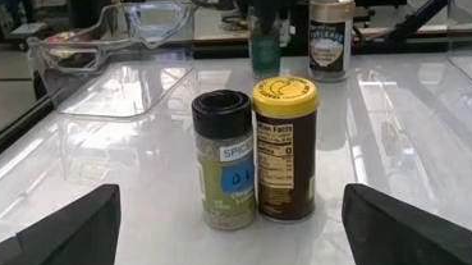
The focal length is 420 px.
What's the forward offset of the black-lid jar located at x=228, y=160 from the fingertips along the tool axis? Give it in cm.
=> Still 18.3 centimetres.
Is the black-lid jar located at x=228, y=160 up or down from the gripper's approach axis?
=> Shift down.
